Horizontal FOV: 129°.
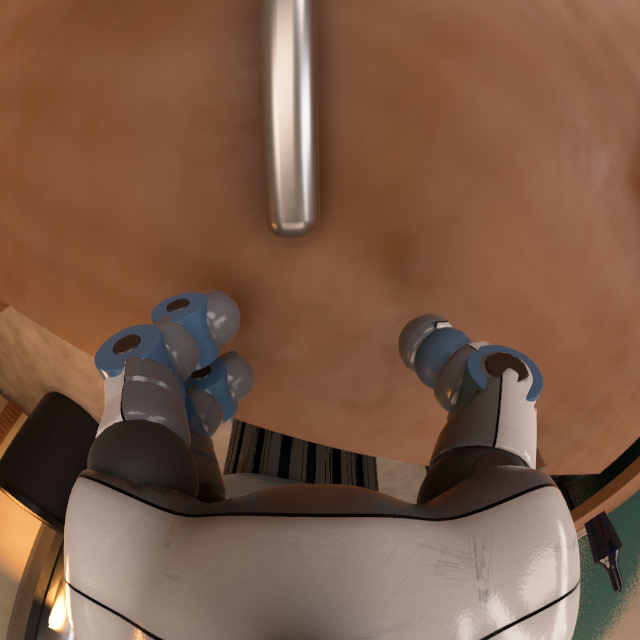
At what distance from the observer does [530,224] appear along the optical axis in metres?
0.10

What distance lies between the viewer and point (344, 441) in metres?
0.19

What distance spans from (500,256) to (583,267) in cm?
6.8

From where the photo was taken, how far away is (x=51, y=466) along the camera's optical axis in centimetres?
107.0

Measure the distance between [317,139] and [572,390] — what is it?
26.1 cm

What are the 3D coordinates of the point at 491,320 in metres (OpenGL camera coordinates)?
(0.092, 0.000, -0.134)

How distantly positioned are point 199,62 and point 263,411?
0.617 ft

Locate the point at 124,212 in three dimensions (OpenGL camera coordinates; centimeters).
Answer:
(-9.2, 5.0, -10.5)

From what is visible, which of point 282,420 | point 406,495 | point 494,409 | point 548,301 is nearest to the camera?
point 494,409

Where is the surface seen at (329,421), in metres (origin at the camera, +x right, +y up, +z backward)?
(0.006, -0.065, -0.175)

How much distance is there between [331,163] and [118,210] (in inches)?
3.94

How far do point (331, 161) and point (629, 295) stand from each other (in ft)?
0.76

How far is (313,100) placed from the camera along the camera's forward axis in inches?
2.85

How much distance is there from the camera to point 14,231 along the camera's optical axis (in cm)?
10.2

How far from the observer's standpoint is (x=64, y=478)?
1121 mm

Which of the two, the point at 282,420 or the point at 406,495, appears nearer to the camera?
the point at 282,420

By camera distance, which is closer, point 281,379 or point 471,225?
point 471,225

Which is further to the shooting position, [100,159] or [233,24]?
[100,159]

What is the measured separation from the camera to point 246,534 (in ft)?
0.09

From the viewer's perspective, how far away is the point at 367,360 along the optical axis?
5.82 inches

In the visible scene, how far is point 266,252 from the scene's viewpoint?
11.8 centimetres

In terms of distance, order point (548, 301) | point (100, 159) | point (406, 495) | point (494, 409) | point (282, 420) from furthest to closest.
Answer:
point (406, 495)
point (282, 420)
point (548, 301)
point (100, 159)
point (494, 409)

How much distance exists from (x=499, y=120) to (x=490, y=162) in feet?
0.07
